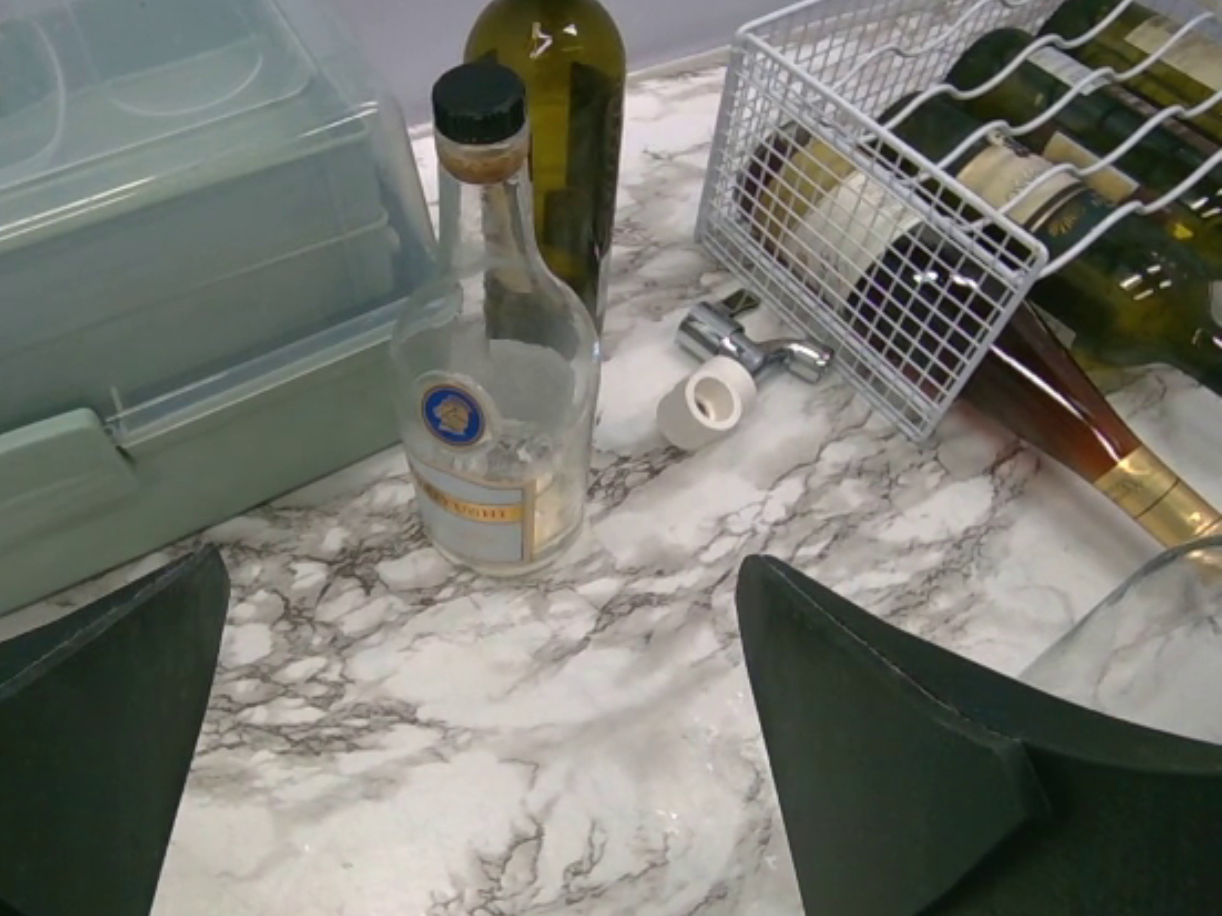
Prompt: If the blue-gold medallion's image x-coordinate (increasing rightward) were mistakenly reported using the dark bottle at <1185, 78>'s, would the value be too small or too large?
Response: too large

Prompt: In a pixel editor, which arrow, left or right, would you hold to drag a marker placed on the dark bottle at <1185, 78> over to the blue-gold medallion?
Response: left

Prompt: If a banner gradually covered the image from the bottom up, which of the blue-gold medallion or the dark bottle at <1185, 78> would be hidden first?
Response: the blue-gold medallion

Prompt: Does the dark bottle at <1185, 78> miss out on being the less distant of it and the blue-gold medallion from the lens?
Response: yes

